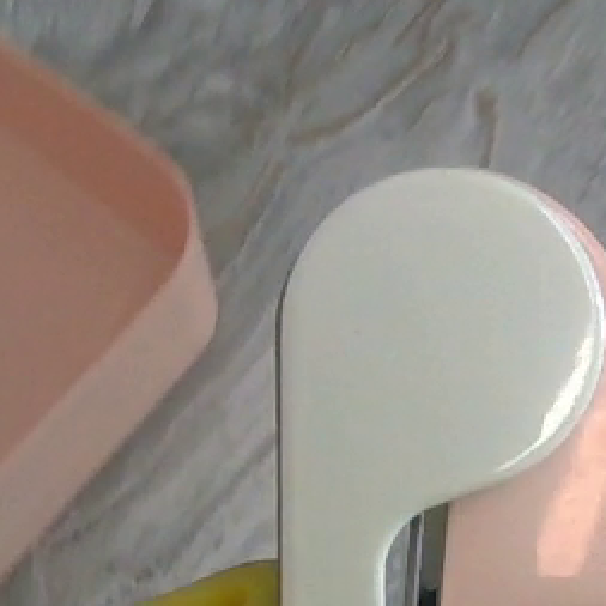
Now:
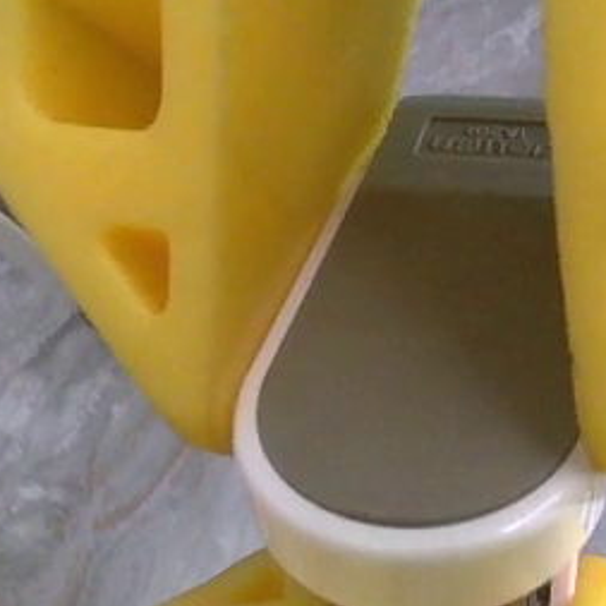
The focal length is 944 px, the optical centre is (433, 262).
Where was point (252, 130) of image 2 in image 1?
out of view
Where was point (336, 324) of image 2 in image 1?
moved
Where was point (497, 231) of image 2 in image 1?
out of view
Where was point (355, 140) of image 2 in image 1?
out of view
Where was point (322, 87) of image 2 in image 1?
out of view
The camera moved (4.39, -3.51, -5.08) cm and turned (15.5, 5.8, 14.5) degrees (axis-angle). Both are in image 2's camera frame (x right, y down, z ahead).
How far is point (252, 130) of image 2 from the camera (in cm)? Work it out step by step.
Same point in image 1: out of view, so can't triangulate
Estimated depth ~ 6.5 cm
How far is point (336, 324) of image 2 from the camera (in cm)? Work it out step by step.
Same point in image 1: it moved, so can't triangulate
Estimated depth ~ 7.2 cm
